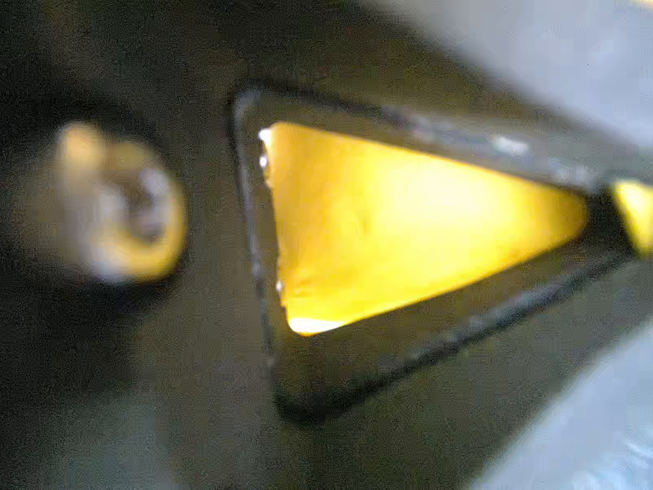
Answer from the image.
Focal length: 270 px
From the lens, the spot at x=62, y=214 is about 0.9 inches away.
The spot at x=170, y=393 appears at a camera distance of 0.9 inches.
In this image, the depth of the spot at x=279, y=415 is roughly 1.0 inches.
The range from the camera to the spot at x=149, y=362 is 0.9 inches.
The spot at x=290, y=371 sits 1.5 inches from the camera.
